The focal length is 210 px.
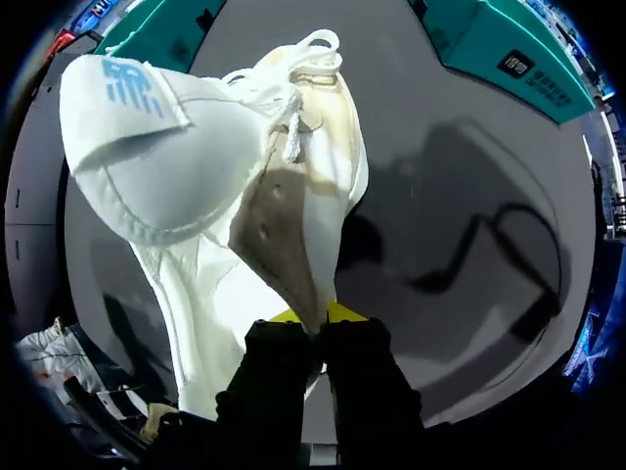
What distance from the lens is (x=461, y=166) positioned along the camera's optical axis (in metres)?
0.19

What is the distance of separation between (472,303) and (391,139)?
219 millimetres

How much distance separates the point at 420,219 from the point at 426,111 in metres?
0.13

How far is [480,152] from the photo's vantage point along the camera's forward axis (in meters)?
0.19

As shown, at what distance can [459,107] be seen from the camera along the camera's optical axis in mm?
190

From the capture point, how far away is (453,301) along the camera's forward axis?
19.3cm

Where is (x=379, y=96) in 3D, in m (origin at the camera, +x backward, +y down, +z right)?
(-0.200, -0.149, 0.071)

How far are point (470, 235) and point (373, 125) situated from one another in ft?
0.55

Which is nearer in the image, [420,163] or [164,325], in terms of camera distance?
[420,163]

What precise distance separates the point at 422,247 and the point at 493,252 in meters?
0.11

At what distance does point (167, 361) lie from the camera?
9.00 inches

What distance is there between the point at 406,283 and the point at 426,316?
53 mm

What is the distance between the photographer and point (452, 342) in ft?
0.63

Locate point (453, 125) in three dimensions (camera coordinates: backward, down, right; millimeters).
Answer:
(-192, -121, 166)

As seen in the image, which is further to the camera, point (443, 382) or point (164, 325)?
point (164, 325)

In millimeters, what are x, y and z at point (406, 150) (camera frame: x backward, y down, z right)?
(-198, -80, 95)

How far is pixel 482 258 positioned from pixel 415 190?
124 mm

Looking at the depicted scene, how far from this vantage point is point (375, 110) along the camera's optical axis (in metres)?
0.20

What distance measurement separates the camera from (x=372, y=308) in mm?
202

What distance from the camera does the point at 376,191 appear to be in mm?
202
